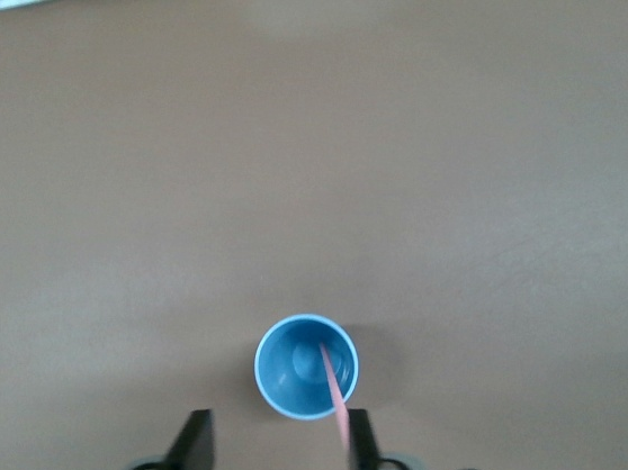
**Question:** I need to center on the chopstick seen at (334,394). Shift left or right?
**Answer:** It's right for the chopstick seen at (334,394).

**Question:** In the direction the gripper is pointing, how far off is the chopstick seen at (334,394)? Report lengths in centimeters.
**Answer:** 18.4 centimeters ahead.

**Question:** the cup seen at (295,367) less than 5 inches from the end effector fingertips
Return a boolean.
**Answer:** false

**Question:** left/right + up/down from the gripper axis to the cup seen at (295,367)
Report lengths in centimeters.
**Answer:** Move the gripper 0.1 centimeters right and 6.4 centimeters down.

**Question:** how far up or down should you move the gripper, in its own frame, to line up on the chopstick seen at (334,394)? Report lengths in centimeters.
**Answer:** It's 6.2 centimeters down.

